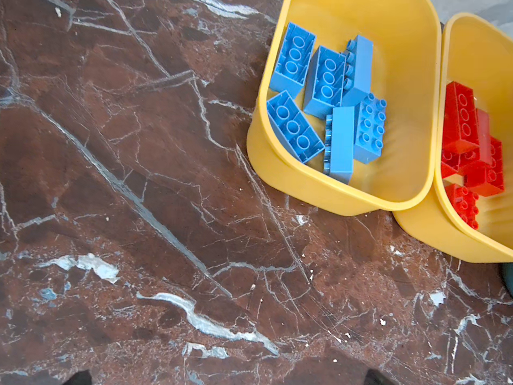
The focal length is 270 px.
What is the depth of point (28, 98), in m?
0.221
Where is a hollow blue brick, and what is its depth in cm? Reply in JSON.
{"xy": [358, 52], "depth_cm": 28.2}
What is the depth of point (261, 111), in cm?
19.9
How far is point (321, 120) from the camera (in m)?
0.290
